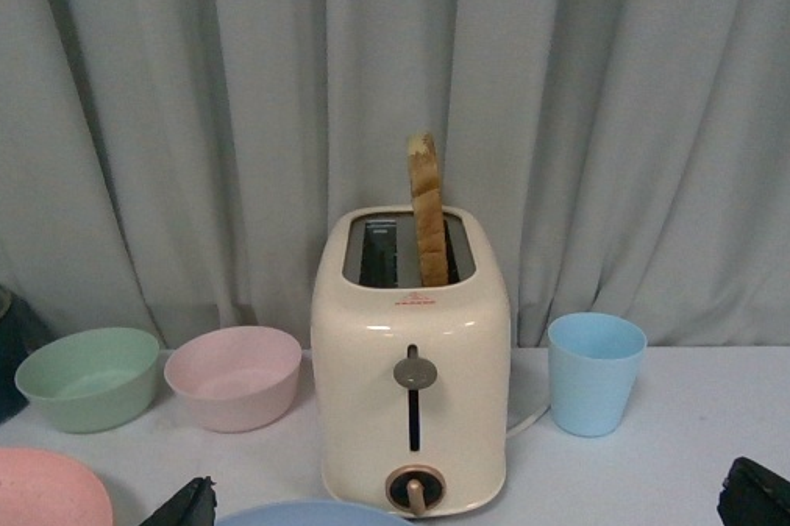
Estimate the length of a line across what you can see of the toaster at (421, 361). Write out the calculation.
Physical span: about 12.4 cm
Opposite edges: (313, 361), (509, 361)
Apparent span = 509 - 313 = 196 px
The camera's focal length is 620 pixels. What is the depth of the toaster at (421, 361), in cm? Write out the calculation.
Distance = focal length * physical span / apparent span = 620 * 12.4 / 196 = 39.2 cm
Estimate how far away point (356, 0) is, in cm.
46.5
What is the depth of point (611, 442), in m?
0.509
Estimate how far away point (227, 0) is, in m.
0.457
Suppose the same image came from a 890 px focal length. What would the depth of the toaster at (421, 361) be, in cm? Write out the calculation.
Distance = focal length * physical span / apparent span = 890 * 12.4 / 196 = 56.3 cm
